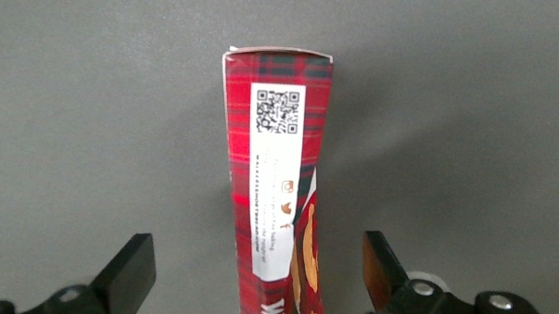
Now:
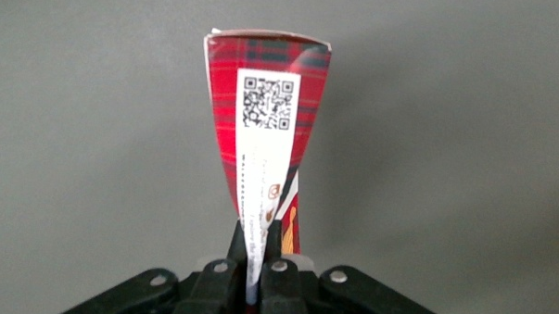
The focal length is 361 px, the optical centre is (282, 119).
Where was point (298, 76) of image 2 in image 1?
moved
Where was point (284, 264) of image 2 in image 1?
on the gripper
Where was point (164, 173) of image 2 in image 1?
[134, 234]
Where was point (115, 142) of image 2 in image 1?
[62, 183]
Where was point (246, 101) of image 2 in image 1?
moved
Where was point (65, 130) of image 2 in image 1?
out of view
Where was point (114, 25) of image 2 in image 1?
[60, 4]
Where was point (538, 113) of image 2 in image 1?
out of view
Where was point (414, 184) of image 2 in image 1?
[529, 268]
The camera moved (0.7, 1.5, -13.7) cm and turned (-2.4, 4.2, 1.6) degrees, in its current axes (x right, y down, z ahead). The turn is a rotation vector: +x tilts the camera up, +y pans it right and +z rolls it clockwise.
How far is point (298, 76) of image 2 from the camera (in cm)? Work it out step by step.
In image 1: it moved, so can't triangulate
Depth ~ 10.9 cm
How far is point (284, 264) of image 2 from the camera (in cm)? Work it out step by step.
In image 1: it moves with the camera, so can't triangulate
Depth ~ 11.7 cm
